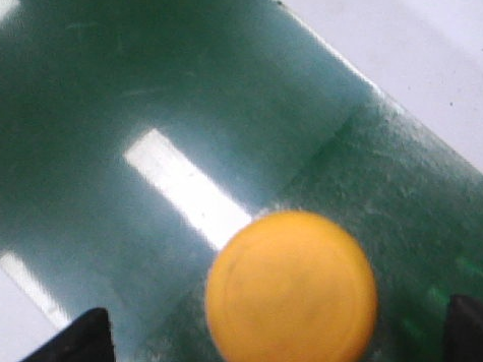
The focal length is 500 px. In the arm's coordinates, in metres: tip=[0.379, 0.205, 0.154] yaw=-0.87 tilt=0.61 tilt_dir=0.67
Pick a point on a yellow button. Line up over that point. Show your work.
Yellow button: at (291, 286)
Going straight down, the gripper lands at: (285, 341)
Gap right in the image ~ 0.001 m
Gap up in the image ~ 0.012 m
Image right, in the arm's axes = (cos(yaw), sin(yaw)) = (cos(-0.87), sin(-0.87)) = (0.645, -0.764)
Image up, in the arm's axes = (-sin(yaw), cos(yaw)) = (0.764, 0.645)
Move = gap right * image right + gap up * image up = 0.001 * (0.645, -0.764) + 0.012 * (0.764, 0.645) = (0.010, 0.007) m
New position = tip + move = (0.379, 0.205) + (0.010, 0.007) = (0.389, 0.212) m
Length of the move = sqrt(0.010**2 + 0.007**2) = 0.012 m
Lined up to begin with (within 0.02 m)? 0.012 < 0.02, so yes
